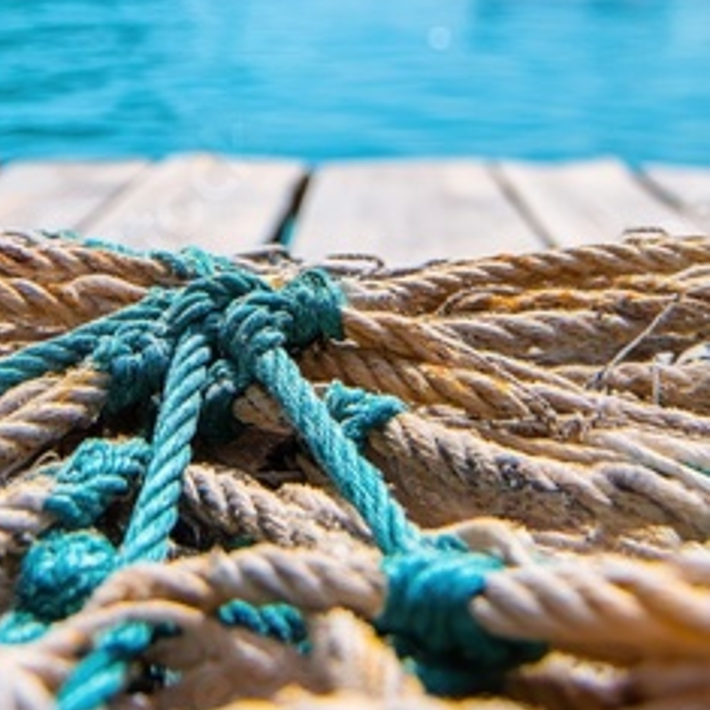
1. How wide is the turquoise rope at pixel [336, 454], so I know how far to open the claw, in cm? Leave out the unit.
1.8
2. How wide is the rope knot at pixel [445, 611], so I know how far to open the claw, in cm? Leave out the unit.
5.6
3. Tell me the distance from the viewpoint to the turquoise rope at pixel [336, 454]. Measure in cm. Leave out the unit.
94.7
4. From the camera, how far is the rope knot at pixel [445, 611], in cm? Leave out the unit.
83.7
